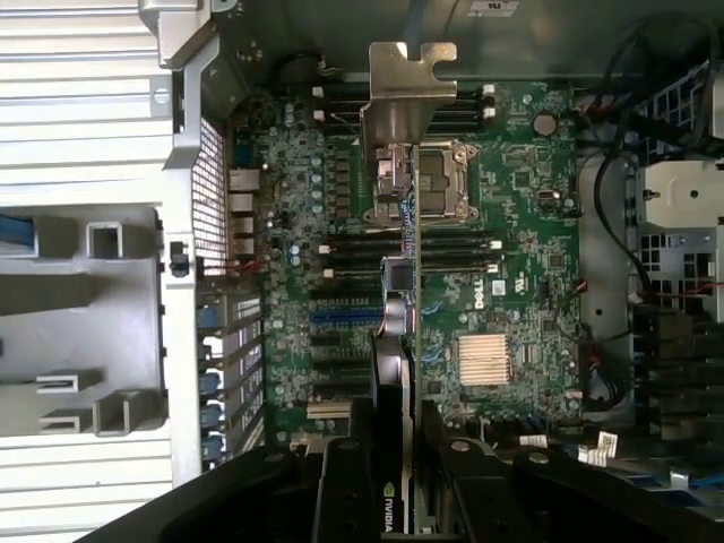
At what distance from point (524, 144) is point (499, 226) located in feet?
0.253

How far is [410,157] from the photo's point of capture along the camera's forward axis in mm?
164

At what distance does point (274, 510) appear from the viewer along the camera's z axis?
10.1 centimetres

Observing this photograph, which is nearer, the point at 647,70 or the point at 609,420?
the point at 647,70

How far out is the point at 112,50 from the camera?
40.8 cm

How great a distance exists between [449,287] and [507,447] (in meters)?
0.139

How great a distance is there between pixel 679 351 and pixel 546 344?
0.330ft

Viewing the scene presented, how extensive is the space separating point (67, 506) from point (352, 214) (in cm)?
37.7

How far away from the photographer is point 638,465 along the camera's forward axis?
344mm

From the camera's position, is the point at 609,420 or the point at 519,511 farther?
the point at 609,420

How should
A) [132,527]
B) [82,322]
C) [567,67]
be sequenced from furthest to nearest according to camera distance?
[82,322] → [567,67] → [132,527]

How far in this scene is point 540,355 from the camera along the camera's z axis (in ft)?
1.315

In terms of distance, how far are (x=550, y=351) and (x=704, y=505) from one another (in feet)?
0.484

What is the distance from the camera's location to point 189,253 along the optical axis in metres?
0.244

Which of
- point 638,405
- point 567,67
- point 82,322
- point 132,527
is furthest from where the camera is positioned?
point 82,322

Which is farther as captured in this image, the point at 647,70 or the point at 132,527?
the point at 647,70

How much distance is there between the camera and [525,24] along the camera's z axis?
12.19 inches

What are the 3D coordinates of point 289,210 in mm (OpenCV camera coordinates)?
(-64, -57, 391)

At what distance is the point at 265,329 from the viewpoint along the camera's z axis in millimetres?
393

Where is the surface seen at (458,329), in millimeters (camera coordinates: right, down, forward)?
(85, 48, 398)

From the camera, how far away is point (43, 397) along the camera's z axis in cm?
39.8

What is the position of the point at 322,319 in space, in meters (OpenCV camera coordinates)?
(-0.035, 0.038, 0.392)

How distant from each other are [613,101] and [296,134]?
0.292 meters
